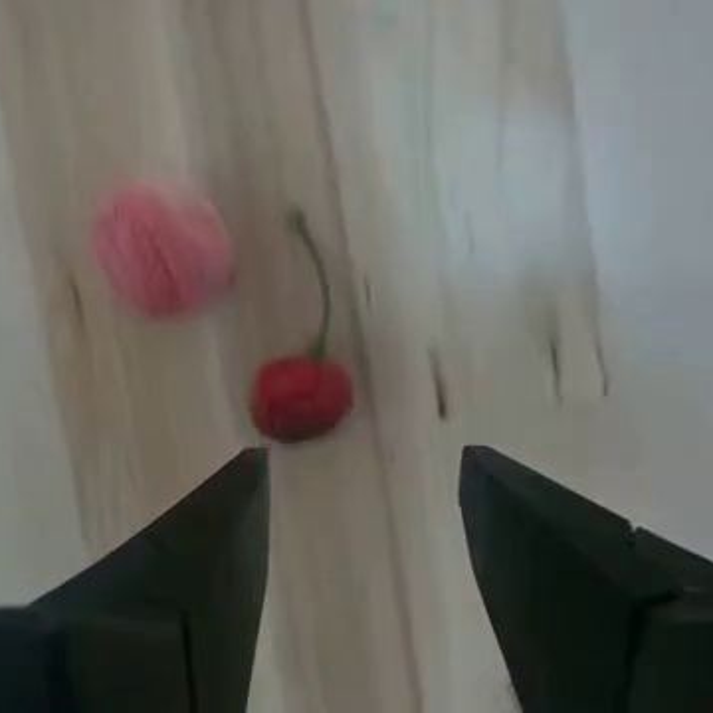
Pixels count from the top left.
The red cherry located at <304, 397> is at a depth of 14.1 centimeters.
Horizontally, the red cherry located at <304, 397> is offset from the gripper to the left.
